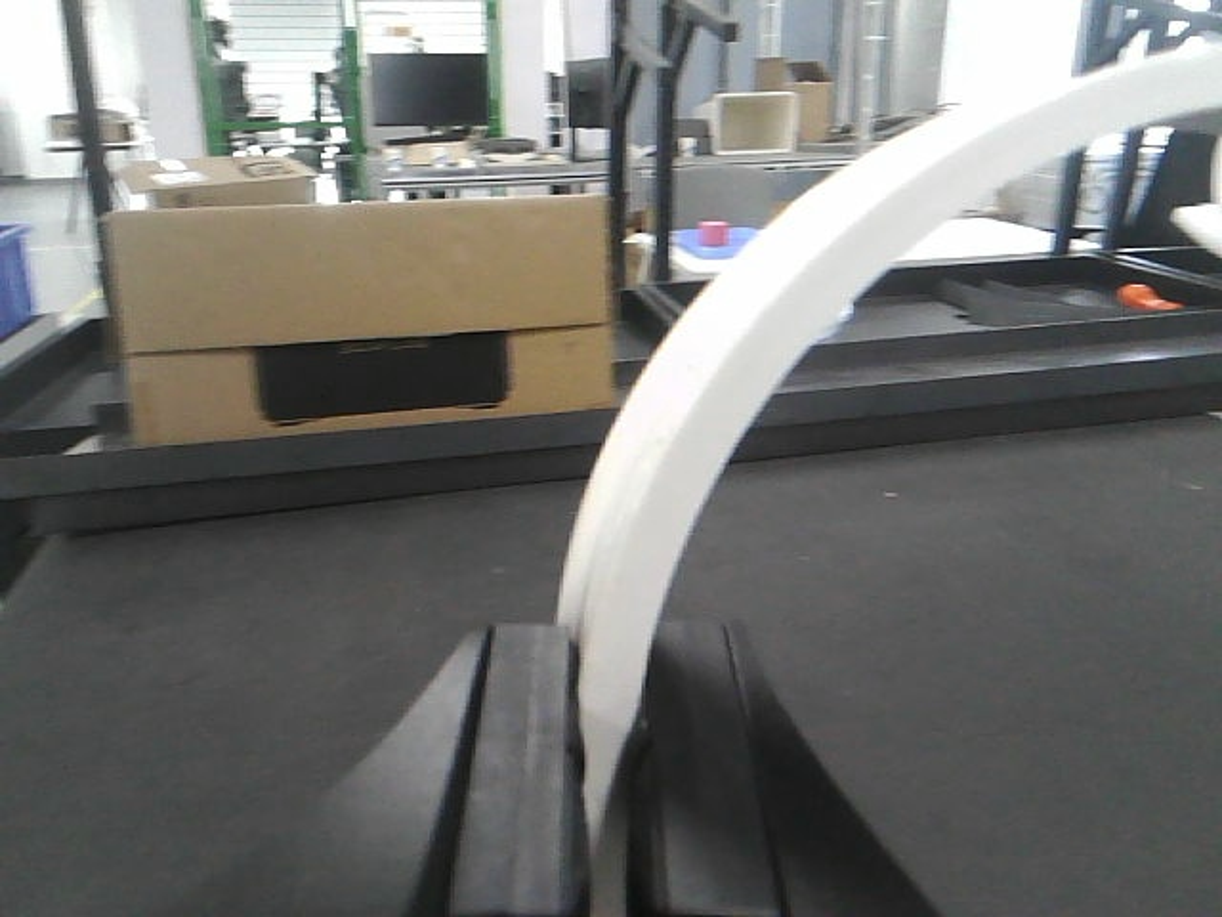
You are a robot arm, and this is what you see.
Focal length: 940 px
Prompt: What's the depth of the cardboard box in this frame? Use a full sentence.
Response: The cardboard box lies at roughly 33.5 in from the camera.

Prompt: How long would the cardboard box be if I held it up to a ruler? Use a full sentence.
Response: The actual length of the cardboard box is close to 17.1 in.

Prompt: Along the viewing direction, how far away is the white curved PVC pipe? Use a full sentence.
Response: The scene depth at the white curved PVC pipe is 3.6 in.

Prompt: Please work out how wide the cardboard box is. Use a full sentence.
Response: The real width of the cardboard box is roughly 8.1 in.

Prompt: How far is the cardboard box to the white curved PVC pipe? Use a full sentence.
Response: Between the cardboard box and the white curved PVC pipe, the distance is 31.3 in.

